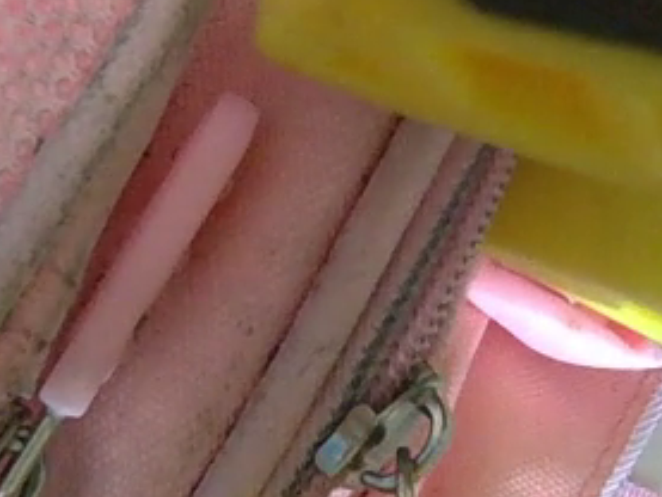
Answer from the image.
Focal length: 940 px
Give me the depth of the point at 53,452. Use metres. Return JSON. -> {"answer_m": 0.084}
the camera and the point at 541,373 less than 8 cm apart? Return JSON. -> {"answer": false}
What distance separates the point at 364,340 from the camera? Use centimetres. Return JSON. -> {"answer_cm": 9.0}
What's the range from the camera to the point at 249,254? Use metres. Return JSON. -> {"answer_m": 0.087}
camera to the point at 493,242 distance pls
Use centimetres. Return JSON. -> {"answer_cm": 9.3}
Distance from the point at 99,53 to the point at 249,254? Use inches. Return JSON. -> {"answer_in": 0.9}
